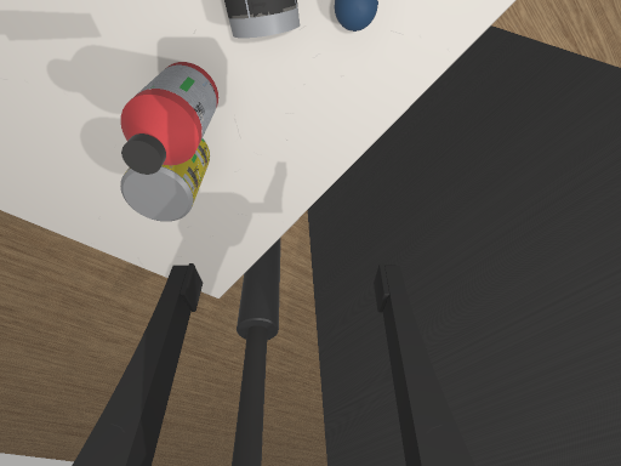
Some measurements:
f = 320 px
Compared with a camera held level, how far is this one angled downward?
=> 49 degrees
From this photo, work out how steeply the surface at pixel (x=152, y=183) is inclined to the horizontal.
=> 0 degrees
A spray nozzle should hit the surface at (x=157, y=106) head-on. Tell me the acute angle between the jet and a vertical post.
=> 57 degrees
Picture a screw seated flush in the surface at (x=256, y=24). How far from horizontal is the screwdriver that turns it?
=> 81 degrees
